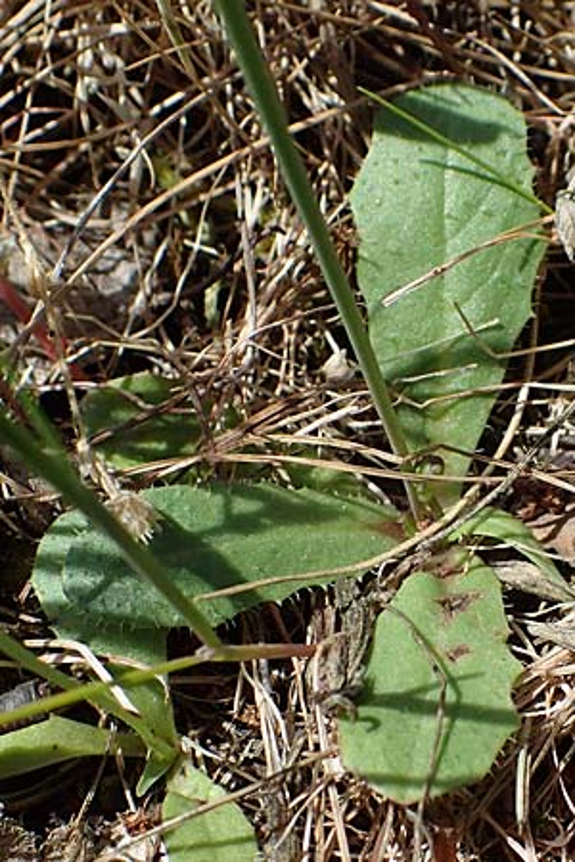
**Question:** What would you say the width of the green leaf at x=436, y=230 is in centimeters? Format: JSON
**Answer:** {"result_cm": 2.5}

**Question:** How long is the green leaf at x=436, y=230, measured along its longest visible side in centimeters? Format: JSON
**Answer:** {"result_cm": 5.7}

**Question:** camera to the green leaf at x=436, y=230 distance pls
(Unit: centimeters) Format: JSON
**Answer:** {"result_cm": 27.5}

